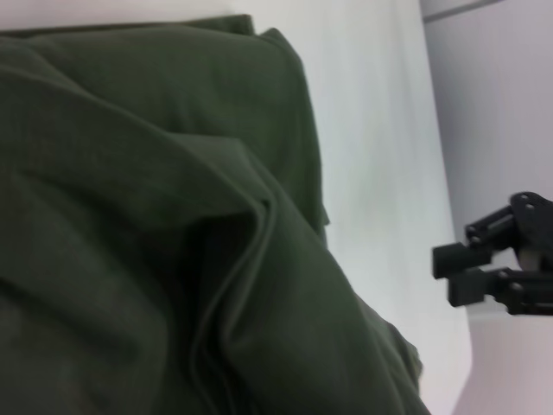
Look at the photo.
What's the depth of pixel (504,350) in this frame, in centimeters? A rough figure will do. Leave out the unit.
224

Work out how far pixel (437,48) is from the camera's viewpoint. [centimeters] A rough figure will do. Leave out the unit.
68

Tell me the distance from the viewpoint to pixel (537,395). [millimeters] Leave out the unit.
2236

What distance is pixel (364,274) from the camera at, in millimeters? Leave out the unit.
399

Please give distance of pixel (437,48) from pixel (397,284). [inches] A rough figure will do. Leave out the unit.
14

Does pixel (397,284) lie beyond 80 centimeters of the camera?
no

